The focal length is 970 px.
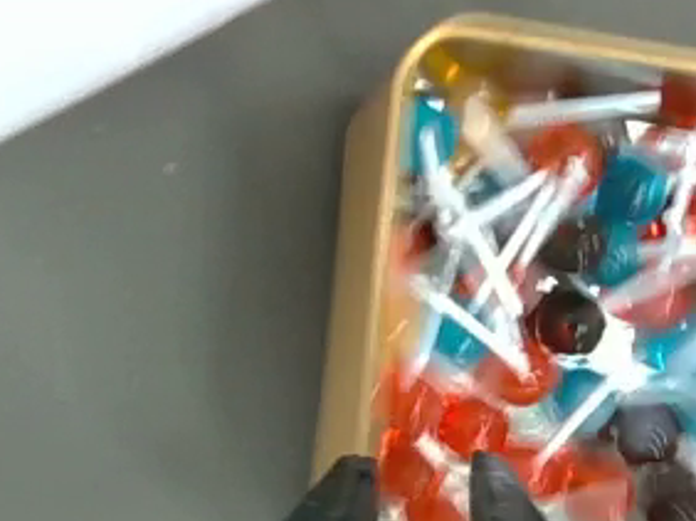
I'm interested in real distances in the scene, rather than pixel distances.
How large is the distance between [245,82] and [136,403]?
0.232 feet

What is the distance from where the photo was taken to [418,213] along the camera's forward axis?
0.19m

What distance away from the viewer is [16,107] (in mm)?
99

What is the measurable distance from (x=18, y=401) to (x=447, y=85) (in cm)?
10.6

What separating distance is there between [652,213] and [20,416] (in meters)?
0.13

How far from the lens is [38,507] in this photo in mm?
194

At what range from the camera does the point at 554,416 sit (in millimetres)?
189

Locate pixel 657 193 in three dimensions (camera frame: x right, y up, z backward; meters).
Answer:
(0.062, 0.013, -0.191)

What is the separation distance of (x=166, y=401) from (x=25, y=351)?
2.9 centimetres

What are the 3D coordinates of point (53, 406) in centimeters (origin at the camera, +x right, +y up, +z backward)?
(-5.9, -3.0, -19.6)

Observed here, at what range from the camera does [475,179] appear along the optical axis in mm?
192

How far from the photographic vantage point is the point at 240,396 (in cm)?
20.3

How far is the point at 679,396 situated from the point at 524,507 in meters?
0.10

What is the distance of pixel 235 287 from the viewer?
205 millimetres

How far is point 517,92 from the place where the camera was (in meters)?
0.19

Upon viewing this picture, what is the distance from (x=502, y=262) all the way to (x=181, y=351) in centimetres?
6.9

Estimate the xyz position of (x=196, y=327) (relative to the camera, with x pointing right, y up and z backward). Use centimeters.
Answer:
(-3.1, -1.4, -20.3)

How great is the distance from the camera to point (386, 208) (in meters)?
0.17
